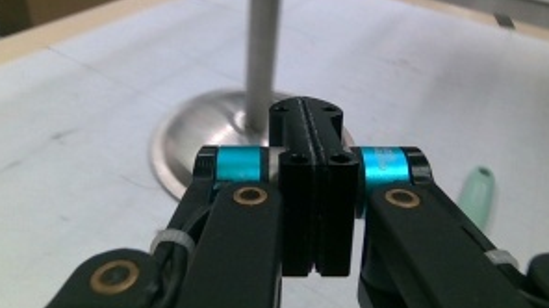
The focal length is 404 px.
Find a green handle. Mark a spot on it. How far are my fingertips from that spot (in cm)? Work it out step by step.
Where the fingertips would meet: at (298, 140), depth ≈ 11.4 cm
Green handle: at (479, 195), depth ≈ 27.0 cm
Ahead = object depth - fingertip depth = 27.0 - 11.4 = 15.6 cm
Right of the fingertips ≈ 13.6 cm
Down from the fingertips ≈ 4.8 cm
Total distance = sqrt(ahead^2 + right^2 + down^2) = sqrt(15.6^2 + 13.6^2 + 4.8^2) = 21.2 cm
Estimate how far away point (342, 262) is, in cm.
8.0
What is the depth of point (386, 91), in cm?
37.5
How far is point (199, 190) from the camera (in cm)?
7.8
